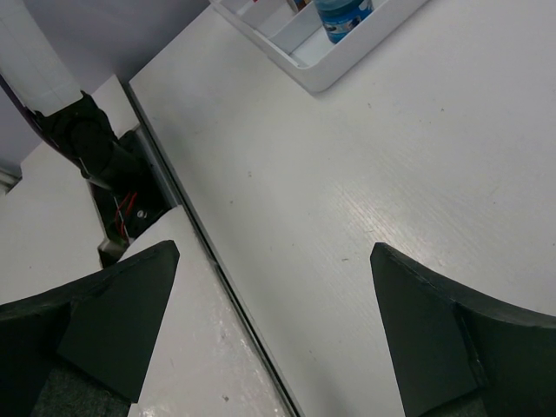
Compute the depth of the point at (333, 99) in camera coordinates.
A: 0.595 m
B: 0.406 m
B: 0.406 m

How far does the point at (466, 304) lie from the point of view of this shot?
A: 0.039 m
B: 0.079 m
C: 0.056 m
B: 0.079 m

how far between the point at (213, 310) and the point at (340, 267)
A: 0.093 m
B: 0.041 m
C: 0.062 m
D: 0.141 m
D: 0.141 m

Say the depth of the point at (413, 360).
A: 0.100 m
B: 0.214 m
A: 0.100 m

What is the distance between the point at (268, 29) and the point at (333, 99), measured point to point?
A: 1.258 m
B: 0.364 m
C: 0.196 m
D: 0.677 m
C: 0.196 m

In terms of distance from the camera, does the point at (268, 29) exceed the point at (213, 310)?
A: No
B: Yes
B: Yes

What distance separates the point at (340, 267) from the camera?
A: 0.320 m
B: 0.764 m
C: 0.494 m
A: 0.320 m

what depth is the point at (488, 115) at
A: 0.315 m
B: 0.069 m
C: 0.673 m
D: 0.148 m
A: 0.315 m

